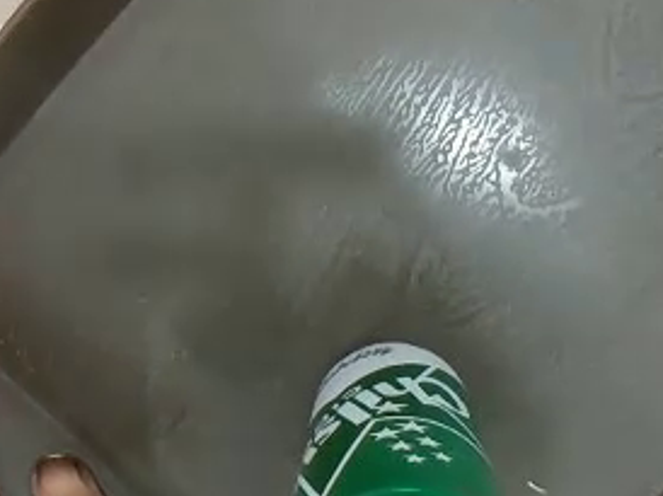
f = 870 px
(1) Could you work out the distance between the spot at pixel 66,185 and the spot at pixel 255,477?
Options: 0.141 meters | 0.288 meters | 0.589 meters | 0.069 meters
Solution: 0.141 meters
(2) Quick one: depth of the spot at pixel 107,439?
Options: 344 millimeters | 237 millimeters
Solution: 344 millimeters
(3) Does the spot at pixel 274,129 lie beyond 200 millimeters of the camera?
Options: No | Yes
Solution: Yes
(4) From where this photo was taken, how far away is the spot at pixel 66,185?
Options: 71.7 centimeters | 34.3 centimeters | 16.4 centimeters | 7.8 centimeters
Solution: 34.3 centimeters
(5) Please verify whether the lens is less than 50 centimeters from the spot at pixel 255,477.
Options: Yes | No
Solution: Yes
